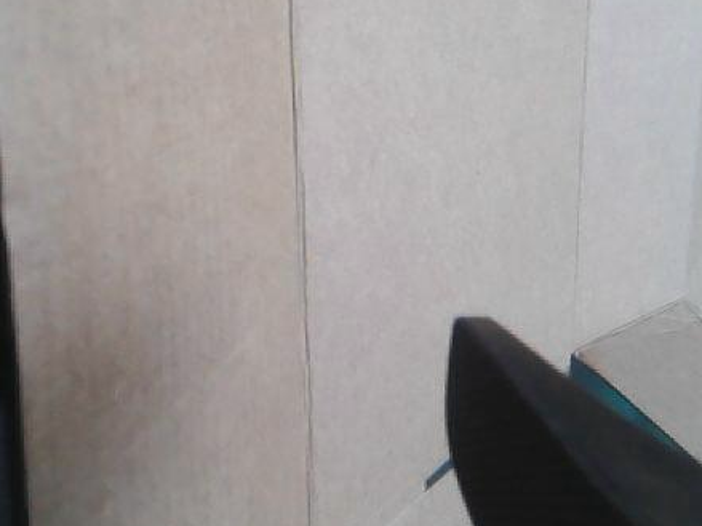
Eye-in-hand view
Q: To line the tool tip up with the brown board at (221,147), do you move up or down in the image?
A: For the fingers to point right at the brown board, the wrist-cam view says move up.
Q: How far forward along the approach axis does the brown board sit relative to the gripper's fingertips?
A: Looking down the gripper's axis, the fingertips are behind the brown board by 2.0 in.
